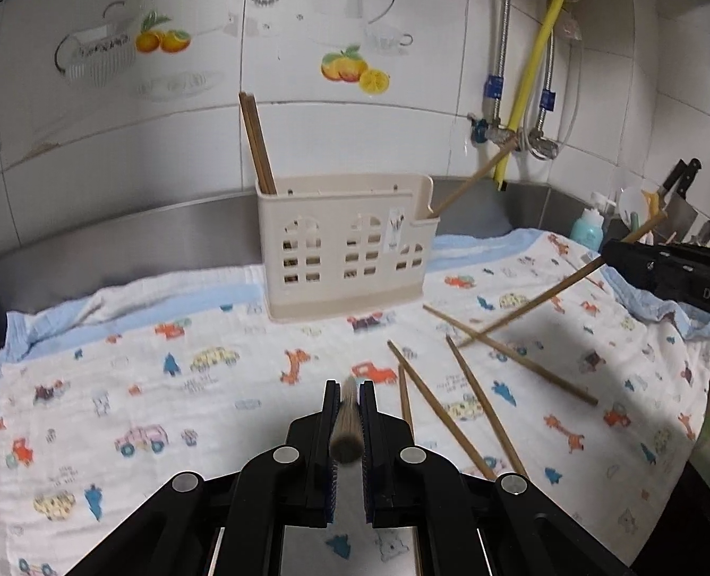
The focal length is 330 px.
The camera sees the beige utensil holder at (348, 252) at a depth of 326 mm.
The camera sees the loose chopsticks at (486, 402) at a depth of 269 mm.
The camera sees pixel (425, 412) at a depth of 264 mm.
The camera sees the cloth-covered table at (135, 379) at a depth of 256 mm.
